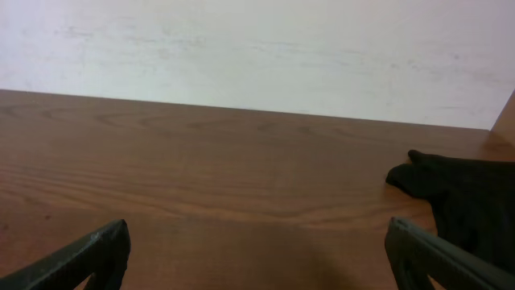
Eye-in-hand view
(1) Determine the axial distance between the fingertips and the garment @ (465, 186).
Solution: 0.248 meters in the pointing direction.
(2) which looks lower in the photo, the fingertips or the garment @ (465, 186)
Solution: The fingertips are lower in the photo.
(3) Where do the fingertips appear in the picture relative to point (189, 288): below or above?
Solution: In the picture, the fingertips are above point (189, 288).
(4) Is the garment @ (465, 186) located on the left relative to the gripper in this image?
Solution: No.
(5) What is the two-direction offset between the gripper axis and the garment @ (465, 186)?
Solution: Go 0.305 meters to the right and 0.142 meters down.
